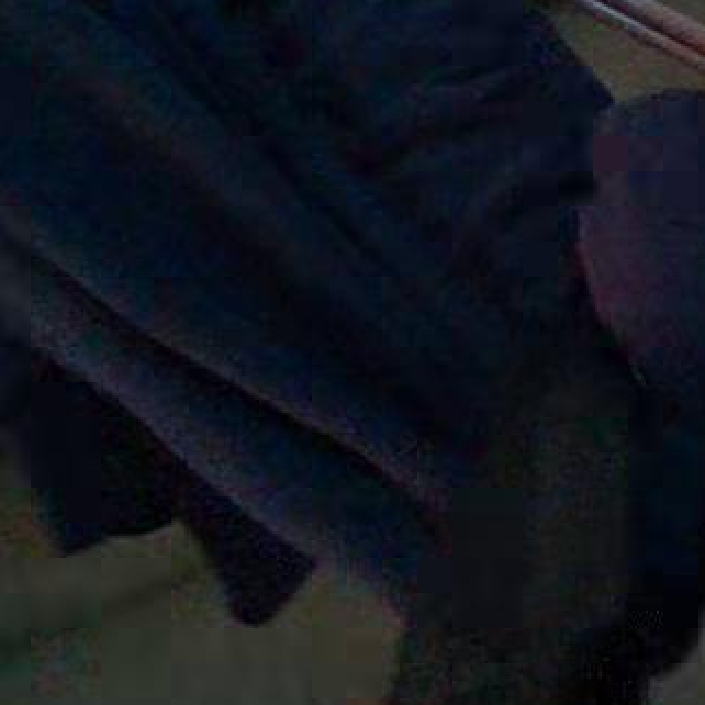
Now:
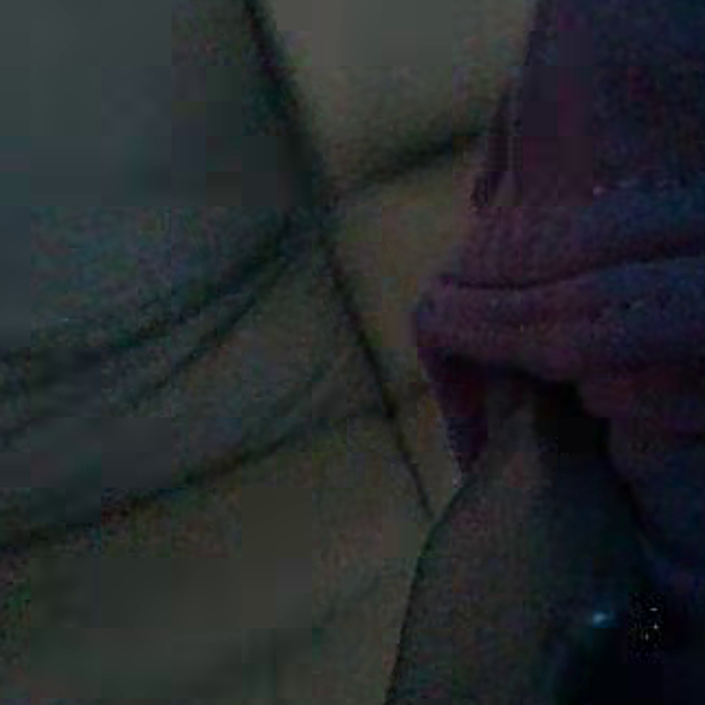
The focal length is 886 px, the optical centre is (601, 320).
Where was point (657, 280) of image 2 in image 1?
moved
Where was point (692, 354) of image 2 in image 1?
moved
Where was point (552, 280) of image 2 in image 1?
moved
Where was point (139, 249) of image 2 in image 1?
hidden
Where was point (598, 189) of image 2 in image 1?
moved
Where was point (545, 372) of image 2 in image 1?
moved
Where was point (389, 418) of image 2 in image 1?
hidden
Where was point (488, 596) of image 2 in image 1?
on the gripper
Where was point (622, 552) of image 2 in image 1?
on the gripper
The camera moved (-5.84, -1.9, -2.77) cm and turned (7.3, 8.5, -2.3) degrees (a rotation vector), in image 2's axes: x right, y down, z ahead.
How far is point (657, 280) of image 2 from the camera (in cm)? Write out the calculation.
In image 1: it moved, so can't triangulate
Depth by eye ≈ 6.5 cm
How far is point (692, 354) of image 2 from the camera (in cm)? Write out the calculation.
In image 1: it moved, so can't triangulate
Depth by eye ≈ 6.3 cm
